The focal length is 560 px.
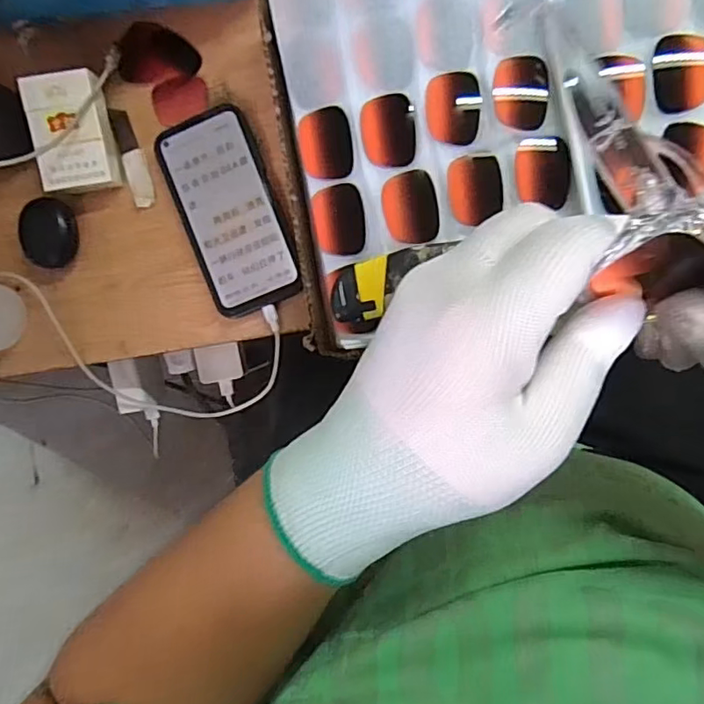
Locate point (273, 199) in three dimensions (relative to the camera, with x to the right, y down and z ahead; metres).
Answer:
(-0.063, -0.125, 0.475)

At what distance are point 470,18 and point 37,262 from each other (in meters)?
0.407

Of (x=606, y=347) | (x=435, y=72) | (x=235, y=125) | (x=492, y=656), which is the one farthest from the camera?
(x=235, y=125)

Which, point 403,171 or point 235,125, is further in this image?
point 235,125

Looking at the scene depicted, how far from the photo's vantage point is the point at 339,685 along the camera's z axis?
0.235 m

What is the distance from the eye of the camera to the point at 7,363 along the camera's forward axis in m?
0.543

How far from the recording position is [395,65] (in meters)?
0.388

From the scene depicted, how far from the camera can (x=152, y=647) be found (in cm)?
24.1

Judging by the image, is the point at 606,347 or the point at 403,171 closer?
the point at 606,347

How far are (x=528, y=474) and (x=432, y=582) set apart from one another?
0.364 ft

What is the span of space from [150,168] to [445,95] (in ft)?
0.867

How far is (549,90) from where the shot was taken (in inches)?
14.93

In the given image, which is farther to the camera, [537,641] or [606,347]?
[537,641]

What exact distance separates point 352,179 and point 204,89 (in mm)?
191

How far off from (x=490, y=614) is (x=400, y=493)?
3.99 inches

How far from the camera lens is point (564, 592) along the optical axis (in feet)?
0.786

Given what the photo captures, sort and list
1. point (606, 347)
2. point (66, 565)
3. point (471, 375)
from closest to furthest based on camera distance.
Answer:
point (471, 375) < point (606, 347) < point (66, 565)

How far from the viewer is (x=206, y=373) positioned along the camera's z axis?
0.587 metres

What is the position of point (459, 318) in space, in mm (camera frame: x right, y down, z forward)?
(32, -10, 164)

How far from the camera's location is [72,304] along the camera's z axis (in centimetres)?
50.8

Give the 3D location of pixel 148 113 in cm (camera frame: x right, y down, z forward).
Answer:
(-17.2, -20.3, 49.9)

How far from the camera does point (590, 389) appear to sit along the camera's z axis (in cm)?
18.5

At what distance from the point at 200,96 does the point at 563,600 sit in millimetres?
472
